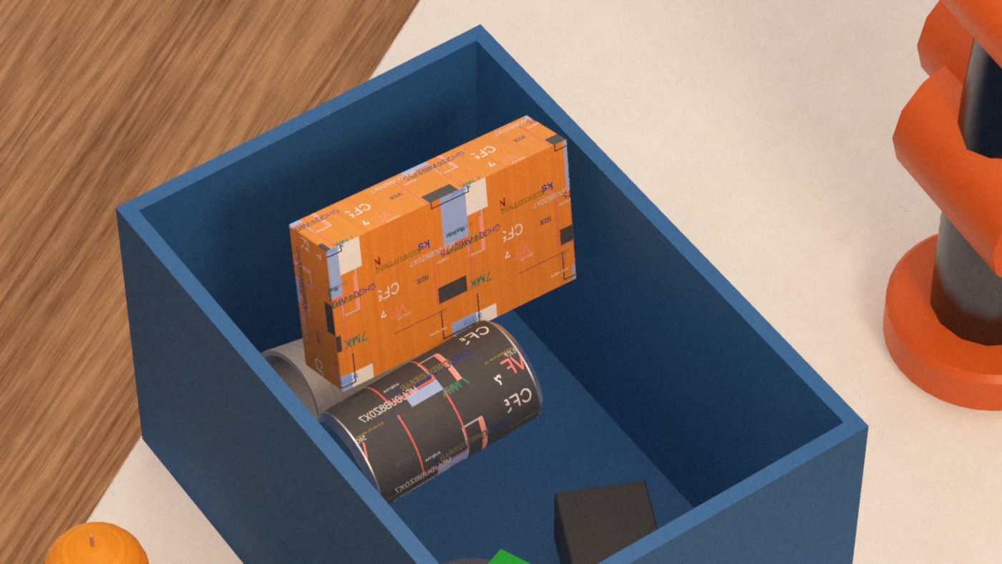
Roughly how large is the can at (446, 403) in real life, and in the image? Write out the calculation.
True size ≈ 12.2 cm
Edges: (351, 460), (526, 357)
Apparent size = √((526 - 351)² + (460 - 357)²) = 203 px
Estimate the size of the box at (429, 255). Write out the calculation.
True size ≈ 18.0 cm
Edges: (300, 315), (570, 191)
Apparent size = √((570 - 300)² + (315 - 191)²) = 297 px
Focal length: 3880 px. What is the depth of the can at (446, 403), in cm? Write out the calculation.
Depth = focal length × true size / apparent size = 3880 × 12.2 / 203 = 233.2 cm
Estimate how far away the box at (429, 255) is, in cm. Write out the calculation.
Depth = focal length × true size / apparent size = 3880 × 18.0 / 297 = 235.2 cm
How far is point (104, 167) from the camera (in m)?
3.516
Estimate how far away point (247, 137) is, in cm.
354.0
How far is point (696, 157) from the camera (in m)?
2.592
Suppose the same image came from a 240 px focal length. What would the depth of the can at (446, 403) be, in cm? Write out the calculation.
Depth = focal length × true size / apparent size = 240 × 12.2 / 203 = 14.4 cm
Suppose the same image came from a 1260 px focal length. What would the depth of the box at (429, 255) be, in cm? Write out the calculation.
Depth = focal length × true size / apparent size = 1260 × 18.0 / 297 = 76.4 cm
